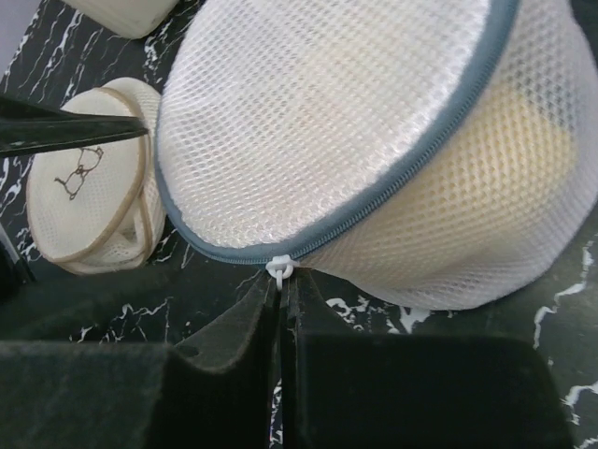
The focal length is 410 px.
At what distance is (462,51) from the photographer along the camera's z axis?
4.26 inches

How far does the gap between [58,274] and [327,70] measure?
0.398m

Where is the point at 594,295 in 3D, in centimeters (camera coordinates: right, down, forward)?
(14.9, 3.6, 20.0)

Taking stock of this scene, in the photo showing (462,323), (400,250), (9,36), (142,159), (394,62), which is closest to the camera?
(394,62)

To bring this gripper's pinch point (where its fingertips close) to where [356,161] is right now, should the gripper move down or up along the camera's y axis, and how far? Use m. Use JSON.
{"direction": "up", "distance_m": 0.037}

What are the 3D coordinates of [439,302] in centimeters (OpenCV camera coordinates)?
(7.6, 4.2, 21.6)

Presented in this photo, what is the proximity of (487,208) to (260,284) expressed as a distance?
7.9 cm

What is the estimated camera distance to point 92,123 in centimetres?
13.7

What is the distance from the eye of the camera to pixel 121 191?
338mm

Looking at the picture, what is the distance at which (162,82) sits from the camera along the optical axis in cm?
38.8

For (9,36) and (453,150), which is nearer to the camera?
(453,150)

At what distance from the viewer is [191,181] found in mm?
152

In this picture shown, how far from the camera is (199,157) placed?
0.498ft

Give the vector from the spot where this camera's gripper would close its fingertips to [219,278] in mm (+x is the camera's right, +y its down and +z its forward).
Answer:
(-56, 23, 168)

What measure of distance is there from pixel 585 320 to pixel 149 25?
423 millimetres

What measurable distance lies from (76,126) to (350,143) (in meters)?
0.090

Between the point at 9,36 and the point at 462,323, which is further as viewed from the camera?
the point at 9,36

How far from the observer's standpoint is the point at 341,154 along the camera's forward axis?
0.402 feet

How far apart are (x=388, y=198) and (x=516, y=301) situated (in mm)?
143

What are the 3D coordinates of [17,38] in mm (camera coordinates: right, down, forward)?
(-381, -251, 550)

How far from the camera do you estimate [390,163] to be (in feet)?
0.374

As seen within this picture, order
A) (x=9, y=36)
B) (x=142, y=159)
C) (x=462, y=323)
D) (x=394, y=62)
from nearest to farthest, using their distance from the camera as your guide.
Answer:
(x=394, y=62) < (x=462, y=323) < (x=142, y=159) < (x=9, y=36)

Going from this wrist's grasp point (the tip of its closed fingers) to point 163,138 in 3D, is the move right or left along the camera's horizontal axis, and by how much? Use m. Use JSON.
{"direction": "left", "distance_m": 0.048}

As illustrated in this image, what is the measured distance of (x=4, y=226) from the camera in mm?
489

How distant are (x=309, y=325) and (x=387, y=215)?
5.3 centimetres

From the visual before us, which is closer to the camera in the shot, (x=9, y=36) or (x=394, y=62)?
(x=394, y=62)

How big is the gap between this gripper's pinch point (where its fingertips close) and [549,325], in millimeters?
152
